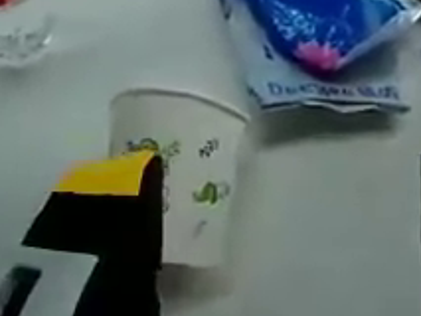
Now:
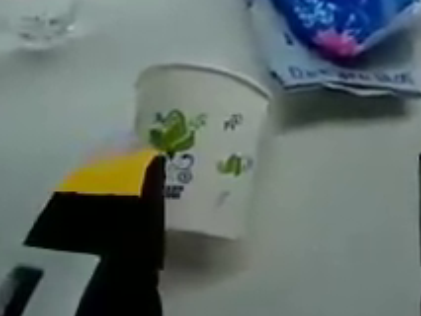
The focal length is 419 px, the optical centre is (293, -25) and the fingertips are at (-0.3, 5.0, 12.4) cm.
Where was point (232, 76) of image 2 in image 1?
[205, 100]
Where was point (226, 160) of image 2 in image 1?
[201, 189]
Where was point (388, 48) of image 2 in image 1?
[372, 60]
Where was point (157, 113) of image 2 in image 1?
[128, 141]
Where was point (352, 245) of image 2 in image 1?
[339, 265]
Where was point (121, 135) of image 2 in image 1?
[98, 157]
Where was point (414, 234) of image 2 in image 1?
[413, 237]
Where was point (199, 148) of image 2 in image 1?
[174, 178]
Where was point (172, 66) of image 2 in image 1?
[144, 91]
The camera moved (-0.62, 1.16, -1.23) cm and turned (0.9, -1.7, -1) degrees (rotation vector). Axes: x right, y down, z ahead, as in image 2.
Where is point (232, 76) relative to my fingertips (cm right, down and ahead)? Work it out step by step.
Same point in image 1: (205, 100)
Lens distortion: too large to triangulate
Depth ≈ 19.8 cm
Right of the camera ≈ -3.0 cm
Down from the camera ≈ 4.9 cm
Offset = (right, down, depth) - fingertips = (-3.0, 4.9, 19.8) - (-0.3, 5.0, 12.4) = (-2.7, -0.1, 7.4) cm
Between the fingers? no
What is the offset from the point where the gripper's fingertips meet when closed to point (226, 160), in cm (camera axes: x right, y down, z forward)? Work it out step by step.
Same point in image 1: (201, 189)
Lens distortion: too large to triangulate
Depth ≈ 17.4 cm
Right of the camera ≈ -3.0 cm
Down from the camera ≈ 8.4 cm
Offset = (right, down, depth) - fingertips = (-3.0, 8.4, 17.4) - (-0.3, 5.0, 12.4) = (-2.7, 3.4, 5.0) cm
Between the fingers? no
